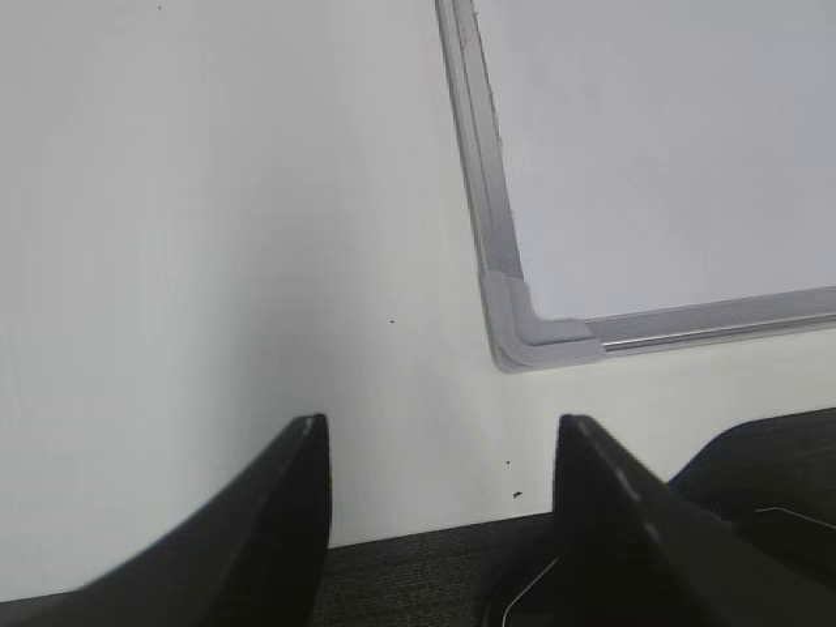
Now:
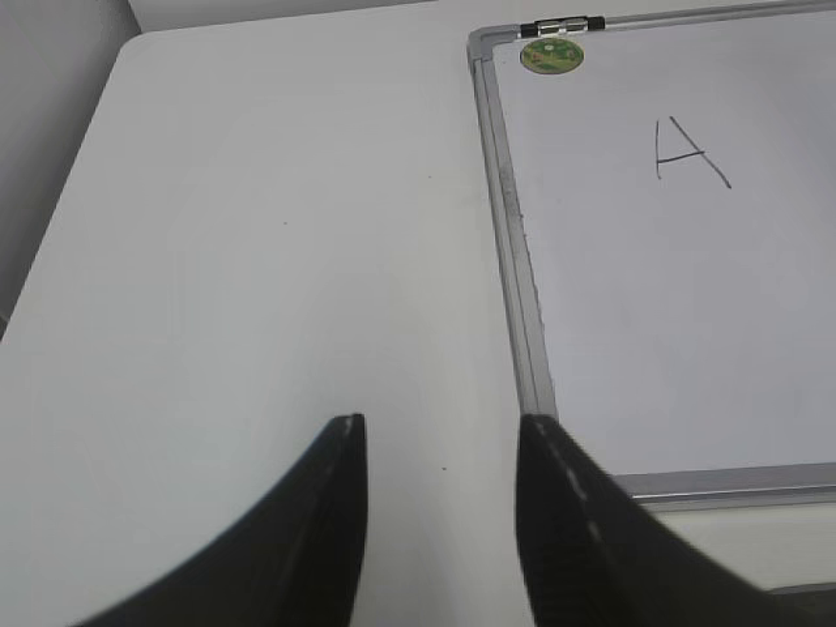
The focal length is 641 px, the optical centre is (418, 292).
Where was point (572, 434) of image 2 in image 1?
[535, 273]
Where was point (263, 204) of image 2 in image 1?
out of view
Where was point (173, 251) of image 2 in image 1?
[18, 60]
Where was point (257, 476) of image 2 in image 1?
[180, 348]
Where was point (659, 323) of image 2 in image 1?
[637, 126]
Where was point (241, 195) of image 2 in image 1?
out of view
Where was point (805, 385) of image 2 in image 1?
[797, 195]
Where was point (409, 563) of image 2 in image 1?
[362, 429]
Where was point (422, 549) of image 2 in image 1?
[374, 413]
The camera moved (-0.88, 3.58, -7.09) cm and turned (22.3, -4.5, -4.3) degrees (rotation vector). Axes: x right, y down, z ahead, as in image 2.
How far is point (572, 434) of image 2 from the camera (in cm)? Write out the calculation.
Match in image 1: (535, 273)
Lens distortion: small
Without the rotation = (535, 273) rotated by (-22.3, 4.5, 4.3) degrees = (590, 547)
Parallax in y = 547 - 434 = 113 px
Pixels from centre = 547 - 292 = 255 px
Depth = (focal length × move down - pixels from centre × move ahead) / parallax = (641 × 3.58 - 255 × (-7.09)) / 113 = (2294.78 - (-1807.95)) / 113 = 4102.73 / 113 = 36.3 cm
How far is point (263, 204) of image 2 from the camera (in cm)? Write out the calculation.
Match in image 1: out of view, so can't triangulate
Depth by eye ≈ 49.8 cm
